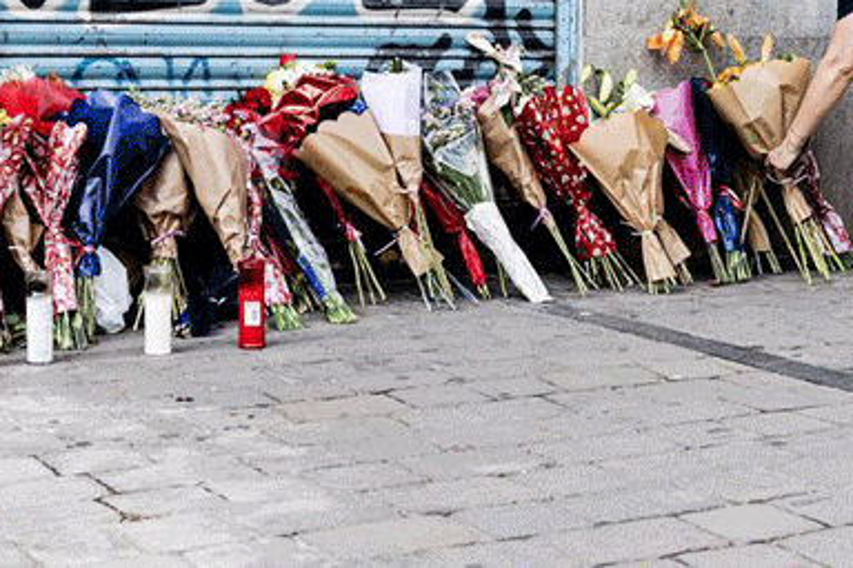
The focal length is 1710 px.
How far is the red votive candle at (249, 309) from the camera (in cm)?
544.5
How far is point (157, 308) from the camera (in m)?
5.352
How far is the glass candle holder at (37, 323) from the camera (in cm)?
520.3
